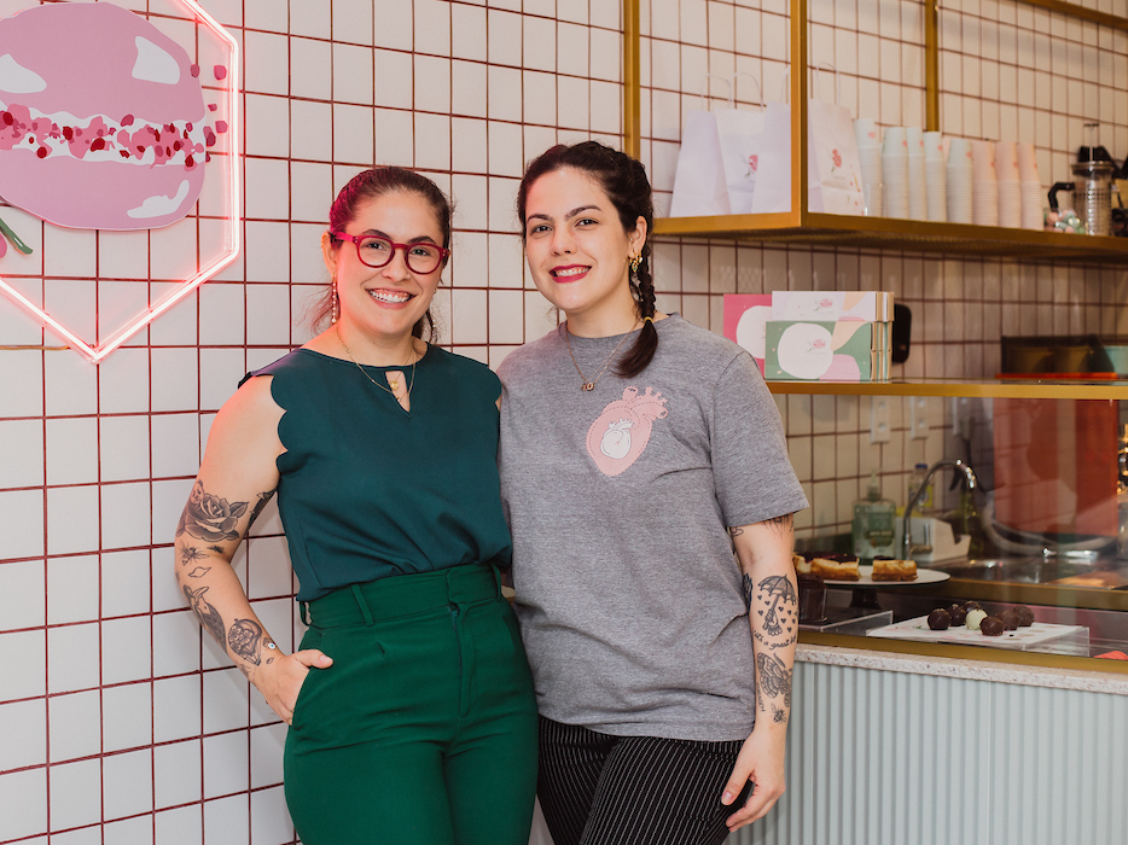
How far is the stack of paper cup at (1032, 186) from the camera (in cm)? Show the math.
Opposite edges: (1029, 143), (1034, 229)
Physical size ≈ 25.5 cm
Size in the image = √((1034 − 1029)² + (229 − 143)²) = 86 px
Focal length ≈ 1170 px
Depth = focal length × physical size ÷ size in the image = 1170 × 25.5 ÷ 86 = 346.9 cm
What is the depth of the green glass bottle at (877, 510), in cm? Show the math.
Opposite edges: (873, 473), (873, 558)
Physical size ≈ 20.5 cm
Size in the image = 558 − 473 = 85 px
Depth = focal length × physical size ÷ size in the image = 1170 × 20.5 ÷ 85 = 282.2 cm
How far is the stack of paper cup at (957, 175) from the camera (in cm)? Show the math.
Opposite edges: (959, 137), (959, 223)
Physical size ≈ 23.6 cm
Size in the image = 223 − 137 = 86 px
Depth = focal length × physical size ÷ size in the image = 1170 × 23.6 ÷ 86 = 321.1 cm
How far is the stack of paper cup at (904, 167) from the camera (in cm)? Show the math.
Opposite edges: (902, 127), (905, 218)
Physical size ≈ 24.0 cm
Size in the image = √((905 − 902)² + (218 − 127)²) = 91 px
Depth = focal length × physical size ÷ size in the image = 1170 × 24.0 ÷ 91 = 308.6 cm
